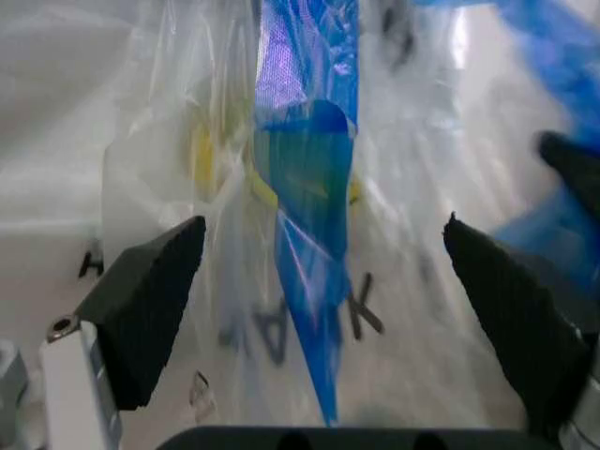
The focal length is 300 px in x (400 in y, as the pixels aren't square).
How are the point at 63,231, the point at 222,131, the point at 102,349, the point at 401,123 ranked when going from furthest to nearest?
the point at 401,123
the point at 222,131
the point at 63,231
the point at 102,349

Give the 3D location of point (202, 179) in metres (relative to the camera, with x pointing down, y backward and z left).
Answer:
(-0.023, -0.198, 0.062)

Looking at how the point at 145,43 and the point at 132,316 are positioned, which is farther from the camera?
the point at 145,43

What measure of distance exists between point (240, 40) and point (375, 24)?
102 mm

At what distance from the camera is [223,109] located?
0.194 metres

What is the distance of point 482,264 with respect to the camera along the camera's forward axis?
0.337ft

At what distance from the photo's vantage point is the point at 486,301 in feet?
0.332

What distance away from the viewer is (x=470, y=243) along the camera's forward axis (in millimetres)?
108

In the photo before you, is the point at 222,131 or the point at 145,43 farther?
the point at 222,131

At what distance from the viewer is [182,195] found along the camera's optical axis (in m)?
0.193

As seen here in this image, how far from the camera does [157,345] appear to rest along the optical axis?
90 mm

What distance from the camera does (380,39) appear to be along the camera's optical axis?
8.86 inches

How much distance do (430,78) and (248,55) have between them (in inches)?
5.35

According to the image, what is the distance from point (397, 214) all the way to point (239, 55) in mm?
158

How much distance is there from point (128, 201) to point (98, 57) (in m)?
0.058

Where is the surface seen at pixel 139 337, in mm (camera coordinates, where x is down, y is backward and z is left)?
(22, -81, 43)

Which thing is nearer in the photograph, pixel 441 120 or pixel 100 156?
pixel 100 156

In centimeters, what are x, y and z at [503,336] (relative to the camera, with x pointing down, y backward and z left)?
(2.5, -9.4, -6.4)

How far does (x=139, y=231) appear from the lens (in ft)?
0.600

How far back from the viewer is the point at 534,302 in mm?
81

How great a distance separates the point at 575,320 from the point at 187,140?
18.7 cm

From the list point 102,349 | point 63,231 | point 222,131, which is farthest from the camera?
point 222,131

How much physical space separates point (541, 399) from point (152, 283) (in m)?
0.108
